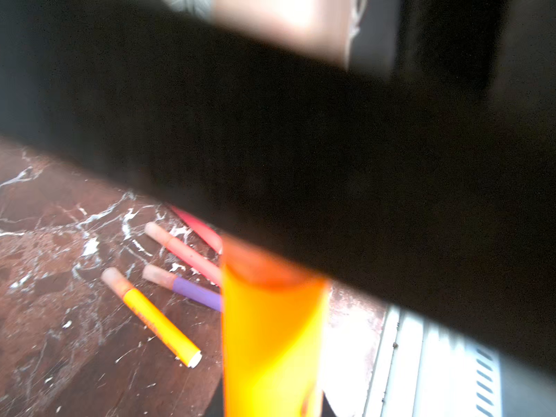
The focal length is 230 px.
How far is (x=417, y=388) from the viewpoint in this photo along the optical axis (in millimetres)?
251

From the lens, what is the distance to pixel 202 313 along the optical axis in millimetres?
252

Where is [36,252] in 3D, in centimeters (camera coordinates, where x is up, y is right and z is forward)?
(-4.6, -27.1, 25.4)

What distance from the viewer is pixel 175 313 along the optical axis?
24.8cm

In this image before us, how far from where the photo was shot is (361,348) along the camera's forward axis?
0.26 metres

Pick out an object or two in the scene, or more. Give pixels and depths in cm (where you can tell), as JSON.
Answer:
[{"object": "held orange pen", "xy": [270, 343]}, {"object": "yellow-orange pen", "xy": [154, 321], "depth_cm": 22.9}, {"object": "pink-red pen", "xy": [187, 254], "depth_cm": 27.0}, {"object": "pale peach pen cap", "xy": [114, 280], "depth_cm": 24.2}, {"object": "dark blurred bar", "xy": [299, 162]}, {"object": "purple pen", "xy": [196, 292], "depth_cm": 25.1}]

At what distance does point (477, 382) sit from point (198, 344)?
0.994 ft

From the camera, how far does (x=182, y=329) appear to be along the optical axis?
241mm

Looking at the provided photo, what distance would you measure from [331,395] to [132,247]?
0.27 meters

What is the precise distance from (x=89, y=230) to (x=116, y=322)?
4.49 inches

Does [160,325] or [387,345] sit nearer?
[160,325]

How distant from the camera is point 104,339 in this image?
0.736 feet

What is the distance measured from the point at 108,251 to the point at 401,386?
353mm

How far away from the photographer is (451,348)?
27.7 centimetres

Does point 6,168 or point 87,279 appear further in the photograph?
point 6,168

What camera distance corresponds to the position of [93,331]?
226 mm

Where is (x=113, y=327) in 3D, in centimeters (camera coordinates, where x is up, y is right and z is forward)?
(-11.2, -16.6, 23.1)
